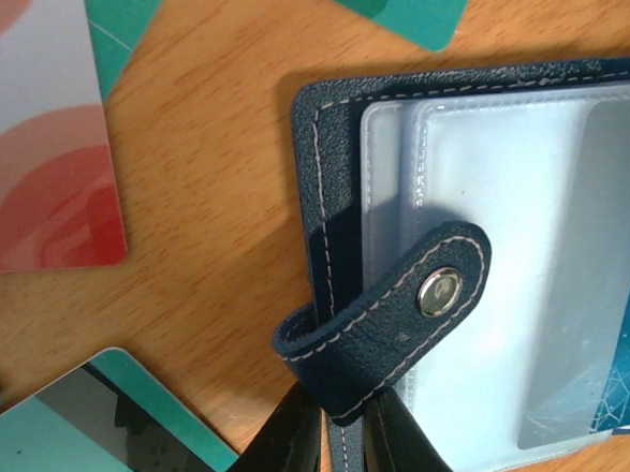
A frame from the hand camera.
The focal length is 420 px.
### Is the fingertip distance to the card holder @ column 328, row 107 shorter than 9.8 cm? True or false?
True.

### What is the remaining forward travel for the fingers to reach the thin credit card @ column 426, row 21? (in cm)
1

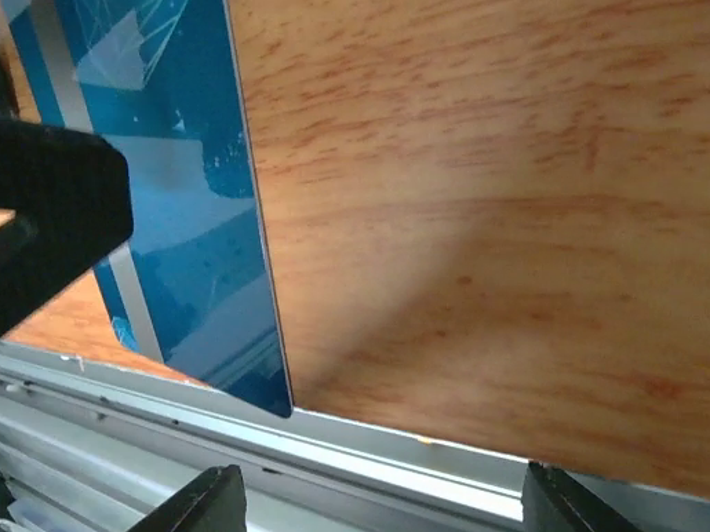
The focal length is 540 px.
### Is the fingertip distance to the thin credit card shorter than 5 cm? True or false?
False.

